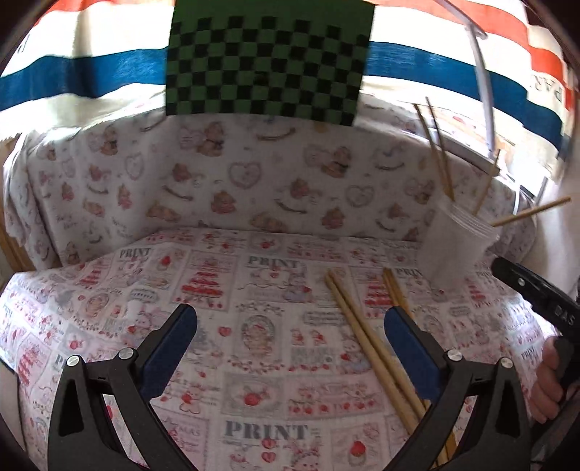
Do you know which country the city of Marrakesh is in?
Marrakesh is in Morocco.
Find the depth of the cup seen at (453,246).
19.9cm
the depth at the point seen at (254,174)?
22.0cm
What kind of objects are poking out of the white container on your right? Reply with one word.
Sticks
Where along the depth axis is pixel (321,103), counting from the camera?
16.1cm
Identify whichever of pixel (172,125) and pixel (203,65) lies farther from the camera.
pixel (172,125)
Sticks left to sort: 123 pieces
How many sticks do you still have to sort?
123 pieces
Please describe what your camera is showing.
My dark gripper fingers reach over a pale patterned cloth where several thin wooden sticks lie, with more of them in a tilted white cup on the right.
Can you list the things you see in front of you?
I see thin wooden sticks, a white cup, patterned fabric, a green and black checkered item, a striped cloth, part of a hand and my black gripper fingers.
